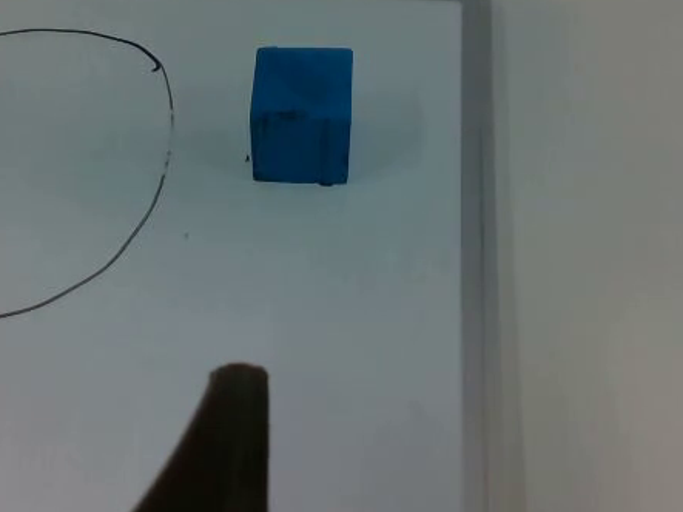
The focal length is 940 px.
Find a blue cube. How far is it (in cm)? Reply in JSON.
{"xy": [299, 114], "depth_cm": 43.6}
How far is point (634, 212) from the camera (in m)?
0.452
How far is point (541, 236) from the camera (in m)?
0.446
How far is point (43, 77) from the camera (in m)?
0.539
